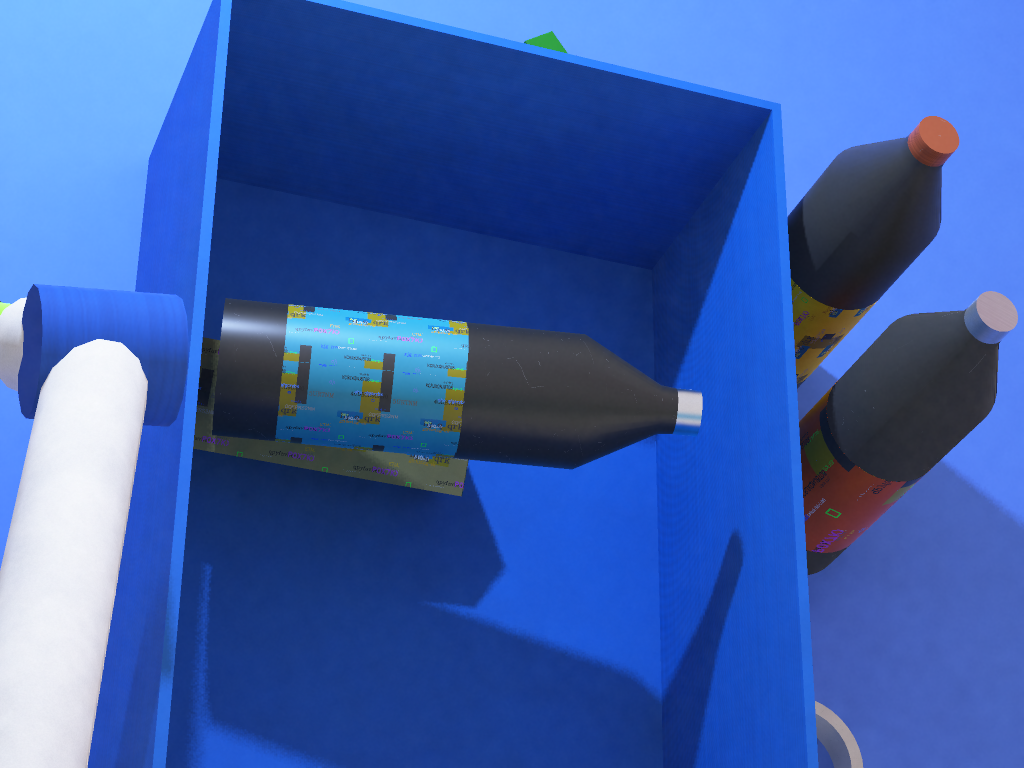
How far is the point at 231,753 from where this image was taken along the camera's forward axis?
5.211 ft

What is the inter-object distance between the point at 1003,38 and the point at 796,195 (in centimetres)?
30.5

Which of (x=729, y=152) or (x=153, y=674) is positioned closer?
(x=153, y=674)

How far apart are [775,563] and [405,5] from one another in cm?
60.9

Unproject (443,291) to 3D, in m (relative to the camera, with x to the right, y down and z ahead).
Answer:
(-0.050, -0.068, 1.823)

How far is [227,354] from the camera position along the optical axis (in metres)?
1.537

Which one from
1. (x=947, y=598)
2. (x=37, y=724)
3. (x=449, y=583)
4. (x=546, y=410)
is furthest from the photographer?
(x=947, y=598)

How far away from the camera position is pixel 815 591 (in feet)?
5.943

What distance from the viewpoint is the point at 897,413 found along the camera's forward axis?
5.337 feet

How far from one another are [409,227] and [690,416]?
34.0 centimetres

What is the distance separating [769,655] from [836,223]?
31.3 centimetres

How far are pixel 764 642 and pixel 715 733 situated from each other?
8.5 centimetres

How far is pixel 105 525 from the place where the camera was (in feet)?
4.011

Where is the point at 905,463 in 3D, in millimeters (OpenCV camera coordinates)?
(265, 53, 1664)

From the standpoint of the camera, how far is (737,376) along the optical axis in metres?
1.695

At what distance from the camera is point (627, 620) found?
174.0cm

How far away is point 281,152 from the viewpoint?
1.774 meters

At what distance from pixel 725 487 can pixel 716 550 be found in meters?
0.043

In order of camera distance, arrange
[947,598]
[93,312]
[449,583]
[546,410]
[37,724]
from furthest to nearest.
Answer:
[947,598] → [449,583] → [546,410] → [93,312] → [37,724]

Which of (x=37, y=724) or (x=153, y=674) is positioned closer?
(x=37, y=724)

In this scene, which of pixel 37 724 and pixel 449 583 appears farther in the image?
pixel 449 583

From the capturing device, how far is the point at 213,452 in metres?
1.690

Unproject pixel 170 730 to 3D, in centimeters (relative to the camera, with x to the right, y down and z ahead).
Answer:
(-21.8, 22.1, 158.2)
